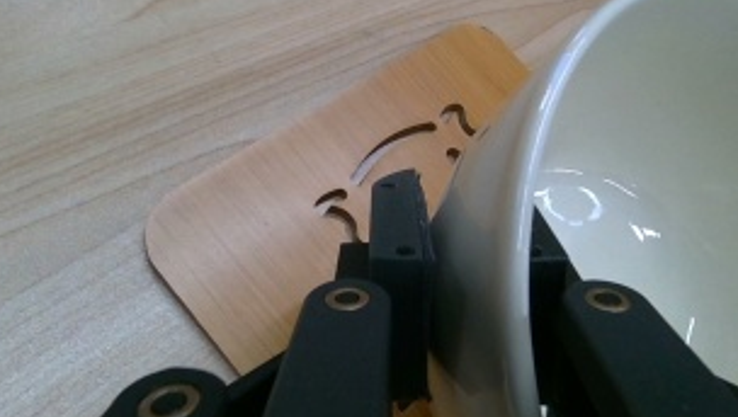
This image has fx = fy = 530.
[INFO] camera-to-bowl near (710, 212) distance (centimetres): 17
[INFO] greater camera distance (the spot at (299, 265), the spot at (27, 306)): spot at (299, 265)
[INFO] point-to-point distance the spot at (299, 265)–the bowl near (710, 212) (centimetres): 14
[INFO] the spot at (668, 190) depth value (centimetres): 17
[INFO] true distance the spot at (27, 306) to the spot at (156, 134) (centimetres): 5
[INFO] Euclidean distance the spot at (27, 321) to the spot at (421, 52) (centimetres): 13
